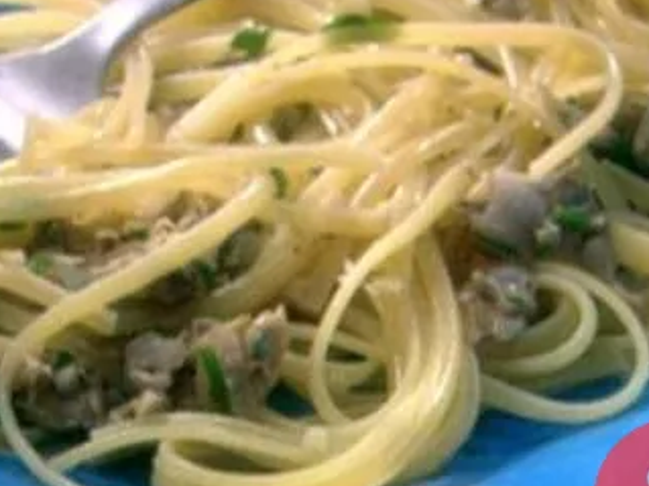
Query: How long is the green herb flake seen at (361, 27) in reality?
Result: 13mm.
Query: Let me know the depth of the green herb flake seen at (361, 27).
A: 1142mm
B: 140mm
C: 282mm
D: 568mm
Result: D
